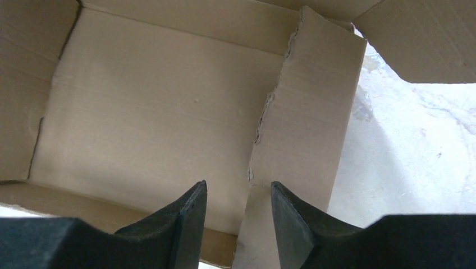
Judging by eye, the cardboard seen at (x=306, y=113) is one hundred sixty-two millimetres from the camera.
With the gripper as reference, the cardboard seen at (x=306, y=113) sits to the right.
For the fingers to line up with the box seen at (x=165, y=94), the hand should shift seventy-three millimetres to the left.
The distance from the camera to the box seen at (x=165, y=94) is two hundred thirty-eight millimetres.
